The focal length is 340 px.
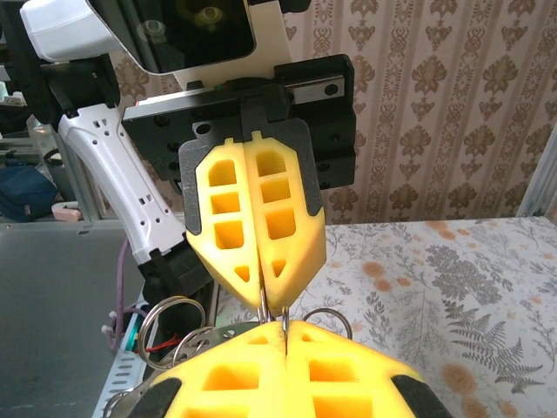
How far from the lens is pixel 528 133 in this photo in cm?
72.3

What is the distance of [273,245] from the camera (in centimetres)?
11.9

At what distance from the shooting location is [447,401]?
0.407m

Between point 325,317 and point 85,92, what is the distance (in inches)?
17.30

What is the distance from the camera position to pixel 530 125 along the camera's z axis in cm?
71.3

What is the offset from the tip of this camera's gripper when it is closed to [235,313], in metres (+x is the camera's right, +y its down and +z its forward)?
(-0.072, 0.127, 0.432)

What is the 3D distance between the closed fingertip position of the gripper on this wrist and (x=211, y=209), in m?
0.055

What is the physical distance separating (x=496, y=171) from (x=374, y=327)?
51.4cm

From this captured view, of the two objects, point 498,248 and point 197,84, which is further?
point 498,248

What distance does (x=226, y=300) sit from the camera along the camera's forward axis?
0.550 metres

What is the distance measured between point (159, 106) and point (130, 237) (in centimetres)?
31.4

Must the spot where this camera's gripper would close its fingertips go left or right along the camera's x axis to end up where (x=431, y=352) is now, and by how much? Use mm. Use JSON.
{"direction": "right", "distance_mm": 206}

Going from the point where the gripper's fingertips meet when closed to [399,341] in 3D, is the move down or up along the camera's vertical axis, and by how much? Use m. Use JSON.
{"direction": "down", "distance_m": 0.153}

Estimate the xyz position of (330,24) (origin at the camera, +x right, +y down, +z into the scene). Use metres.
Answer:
(0.087, -0.323, 0.594)

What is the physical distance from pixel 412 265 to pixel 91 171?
0.536 meters

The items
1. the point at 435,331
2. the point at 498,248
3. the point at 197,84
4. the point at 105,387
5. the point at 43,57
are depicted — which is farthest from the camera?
the point at 498,248

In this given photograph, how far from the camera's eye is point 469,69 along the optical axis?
0.646m

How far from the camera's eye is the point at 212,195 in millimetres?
126

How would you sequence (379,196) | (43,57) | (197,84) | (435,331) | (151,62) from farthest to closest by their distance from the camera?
(379,196) > (435,331) > (43,57) > (197,84) > (151,62)

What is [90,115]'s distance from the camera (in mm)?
399

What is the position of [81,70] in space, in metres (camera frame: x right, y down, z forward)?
(-0.226, -0.157, 0.381)

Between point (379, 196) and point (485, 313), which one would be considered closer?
point (485, 313)

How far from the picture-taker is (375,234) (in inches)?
27.46

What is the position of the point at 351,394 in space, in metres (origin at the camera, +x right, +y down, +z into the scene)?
(0.012, 0.032, 0.058)

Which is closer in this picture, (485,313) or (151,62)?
(151,62)

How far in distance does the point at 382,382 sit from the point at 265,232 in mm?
68

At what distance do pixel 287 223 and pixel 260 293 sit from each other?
27 mm
